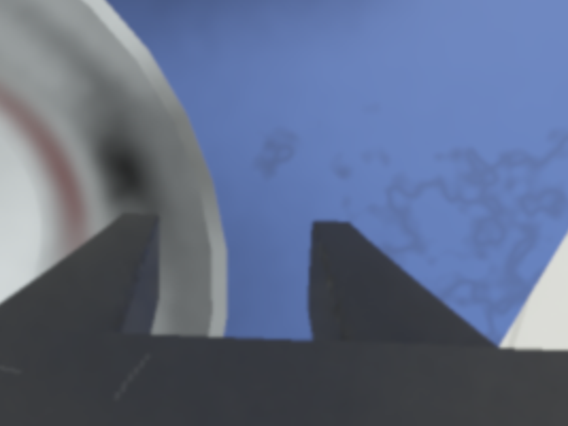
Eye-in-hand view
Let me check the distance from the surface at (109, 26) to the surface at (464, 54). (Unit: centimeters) 9.2 centimeters
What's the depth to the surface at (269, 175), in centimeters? 20.7 centimeters
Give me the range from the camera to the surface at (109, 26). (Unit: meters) 0.152 meters
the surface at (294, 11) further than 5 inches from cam yes
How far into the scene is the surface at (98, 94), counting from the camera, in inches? 7.1 inches
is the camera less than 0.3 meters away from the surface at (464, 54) yes
